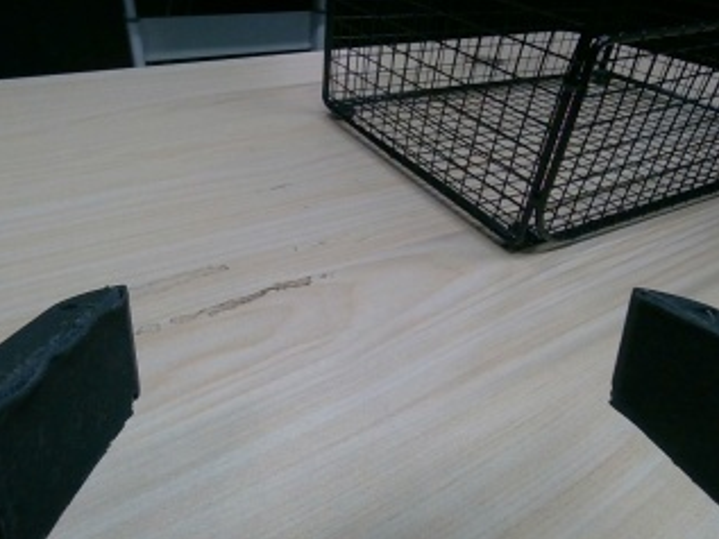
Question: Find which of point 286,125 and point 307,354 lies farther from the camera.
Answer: point 286,125

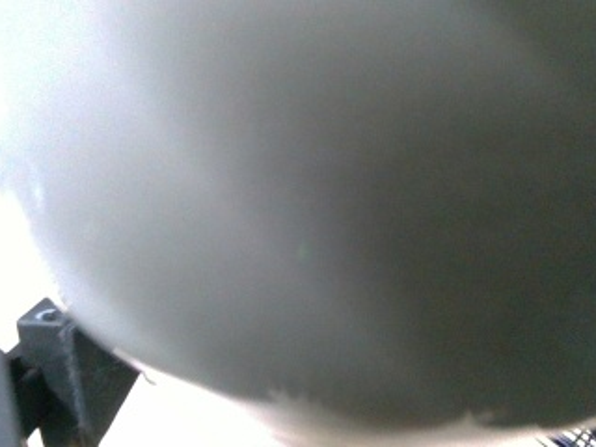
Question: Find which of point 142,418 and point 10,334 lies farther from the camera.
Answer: point 10,334

